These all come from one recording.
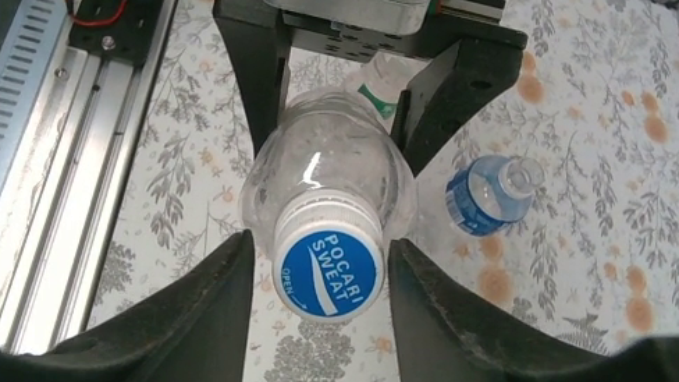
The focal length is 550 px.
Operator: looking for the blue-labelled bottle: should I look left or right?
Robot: right
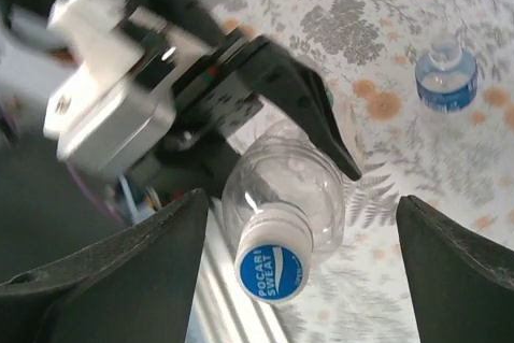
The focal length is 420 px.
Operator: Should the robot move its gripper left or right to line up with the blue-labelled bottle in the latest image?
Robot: right
